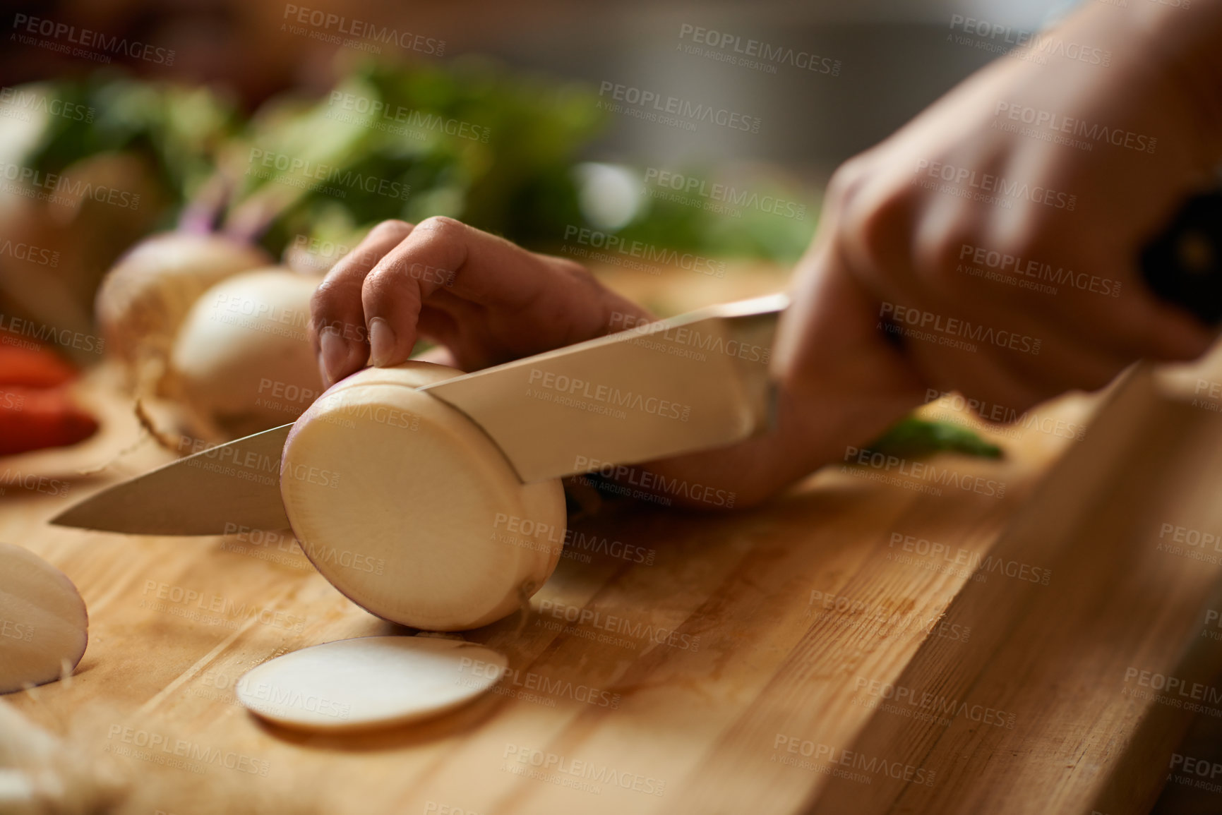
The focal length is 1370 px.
[request] Say the depth of the sliced turnip at pixel 417,504.
[reply] about 336 millimeters
[request] With pixel 1045,208 as zero, what's the depth of pixel 494,320?
[reply] about 106 millimeters
[request] From this vantage point, how far off is pixel 499,543?
[reply] about 334 millimeters
[request] Distance of the knife from the lens?
[reply] about 330 millimeters
[request] camera to pixel 1118,690 distance pls
[reply] about 367 millimeters
